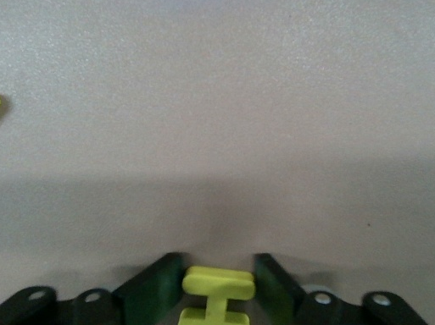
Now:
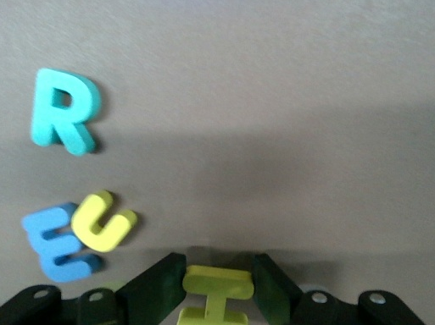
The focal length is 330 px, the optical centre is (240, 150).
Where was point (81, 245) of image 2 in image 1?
out of view
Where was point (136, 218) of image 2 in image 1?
[0, 103]
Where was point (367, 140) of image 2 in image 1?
[245, 20]
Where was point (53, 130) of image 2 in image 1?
out of view
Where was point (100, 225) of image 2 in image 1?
out of view
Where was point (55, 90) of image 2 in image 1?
out of view
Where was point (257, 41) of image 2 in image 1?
out of view
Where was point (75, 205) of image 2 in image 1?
out of view
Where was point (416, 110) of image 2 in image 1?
out of view
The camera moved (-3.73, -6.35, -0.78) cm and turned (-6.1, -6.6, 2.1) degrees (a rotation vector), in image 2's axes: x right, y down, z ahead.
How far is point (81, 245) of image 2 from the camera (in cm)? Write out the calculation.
Same point in image 1: out of view, so can't triangulate
Depth ~ 15.3 cm
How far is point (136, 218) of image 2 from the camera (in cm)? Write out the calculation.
Same point in image 1: (0, 103)
Lens distortion: small
With the camera's turn undone = (0, 103) rotated by (6.1, 6.6, -2.1) degrees = (48, 79)
Shift in y = 79 - 218 = -139 px
Pixels from centre = 79 - 150 = -71 px
Depth = (focal length * move down - pixels from centre * move ahead) / shift = (330 * (-6.35) - (-71) * (-0.78)) / (-139) = (-2095.5 - 55.38) / (-139) = -2150.88 / (-139) = 15.5 cm
